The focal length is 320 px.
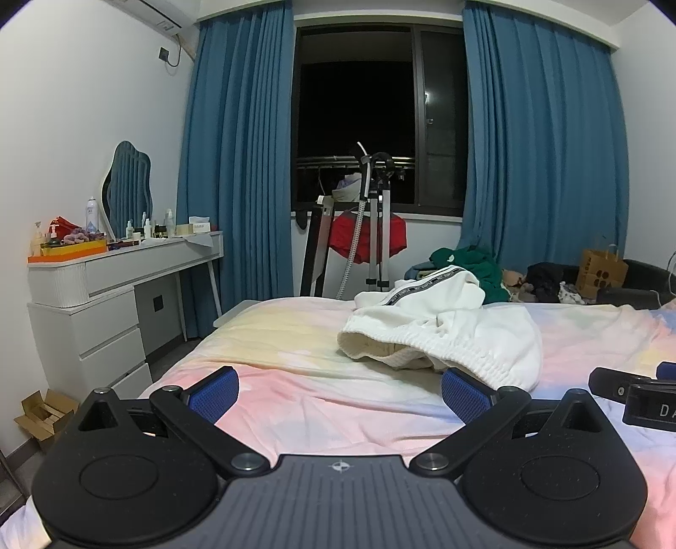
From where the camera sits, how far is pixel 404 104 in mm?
1949

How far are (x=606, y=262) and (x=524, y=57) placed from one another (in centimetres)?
147.1

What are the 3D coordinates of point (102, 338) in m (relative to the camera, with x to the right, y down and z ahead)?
(-0.928, 0.168, 0.955)

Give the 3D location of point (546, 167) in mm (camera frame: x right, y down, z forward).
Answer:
(1334, -830, 1573)

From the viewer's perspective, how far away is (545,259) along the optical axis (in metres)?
1.71

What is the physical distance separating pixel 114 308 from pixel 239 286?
3.552 ft

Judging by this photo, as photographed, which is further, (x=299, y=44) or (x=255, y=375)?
(x=299, y=44)

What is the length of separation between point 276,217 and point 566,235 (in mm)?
1934

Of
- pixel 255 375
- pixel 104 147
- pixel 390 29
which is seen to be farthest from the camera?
pixel 390 29

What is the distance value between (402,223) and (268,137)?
1158 millimetres

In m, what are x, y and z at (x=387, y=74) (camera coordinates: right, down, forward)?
(0.362, -1.681, 1.918)

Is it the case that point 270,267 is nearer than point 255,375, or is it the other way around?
point 255,375

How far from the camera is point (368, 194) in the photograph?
1.40 m

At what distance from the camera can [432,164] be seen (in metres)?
1.97

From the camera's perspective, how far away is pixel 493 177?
1.65m

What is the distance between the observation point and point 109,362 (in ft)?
3.27

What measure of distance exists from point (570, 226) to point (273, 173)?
6.649ft

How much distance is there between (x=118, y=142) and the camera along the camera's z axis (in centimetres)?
150.9

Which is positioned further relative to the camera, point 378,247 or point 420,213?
point 420,213

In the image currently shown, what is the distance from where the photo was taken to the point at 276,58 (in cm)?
181.7

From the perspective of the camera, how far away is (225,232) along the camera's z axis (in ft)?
6.65

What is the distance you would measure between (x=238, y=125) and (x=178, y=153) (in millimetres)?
624

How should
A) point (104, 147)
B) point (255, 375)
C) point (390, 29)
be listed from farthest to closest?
1. point (390, 29)
2. point (104, 147)
3. point (255, 375)
